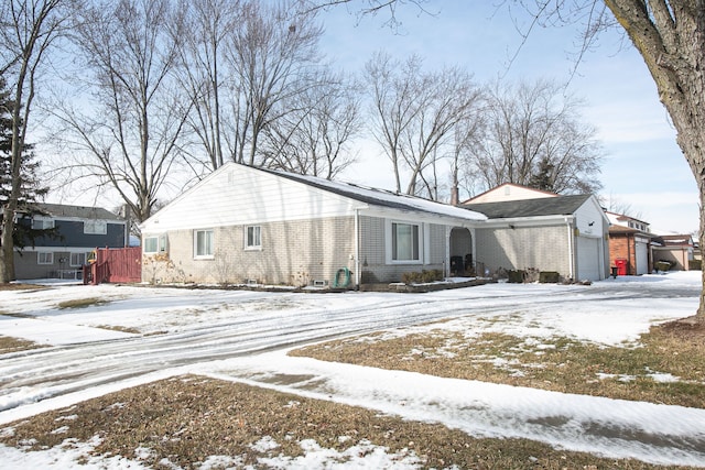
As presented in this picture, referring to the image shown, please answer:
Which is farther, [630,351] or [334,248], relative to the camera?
[334,248]

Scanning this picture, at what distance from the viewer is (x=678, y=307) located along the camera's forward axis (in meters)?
9.73

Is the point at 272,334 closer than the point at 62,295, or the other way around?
the point at 272,334

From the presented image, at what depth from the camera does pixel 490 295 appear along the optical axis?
14352mm

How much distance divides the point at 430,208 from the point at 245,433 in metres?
18.6

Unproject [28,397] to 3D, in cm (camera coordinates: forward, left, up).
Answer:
(498, 331, -166)

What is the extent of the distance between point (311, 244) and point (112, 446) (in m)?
14.0

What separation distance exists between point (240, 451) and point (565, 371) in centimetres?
351

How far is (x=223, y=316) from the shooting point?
10984mm

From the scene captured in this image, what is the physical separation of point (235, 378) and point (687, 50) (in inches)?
264

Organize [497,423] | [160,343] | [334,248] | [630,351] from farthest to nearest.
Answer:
[334,248], [160,343], [630,351], [497,423]

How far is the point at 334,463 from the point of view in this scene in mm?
3078

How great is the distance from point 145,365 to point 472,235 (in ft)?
60.0

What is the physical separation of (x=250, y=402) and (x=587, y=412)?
2882 mm

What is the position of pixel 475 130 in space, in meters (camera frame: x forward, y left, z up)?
(40.47, -10.17, 8.67)

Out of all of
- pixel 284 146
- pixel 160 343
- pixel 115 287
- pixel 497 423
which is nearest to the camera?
pixel 497 423

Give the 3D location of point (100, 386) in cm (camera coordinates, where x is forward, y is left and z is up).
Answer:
(536, 276, -167)

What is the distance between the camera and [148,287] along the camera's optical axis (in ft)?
66.6

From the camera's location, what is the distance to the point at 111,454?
11.0ft

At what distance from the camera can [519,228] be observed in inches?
849

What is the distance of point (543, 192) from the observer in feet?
106

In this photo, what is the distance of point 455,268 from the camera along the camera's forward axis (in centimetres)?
2192

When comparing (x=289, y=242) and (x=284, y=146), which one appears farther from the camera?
(x=284, y=146)
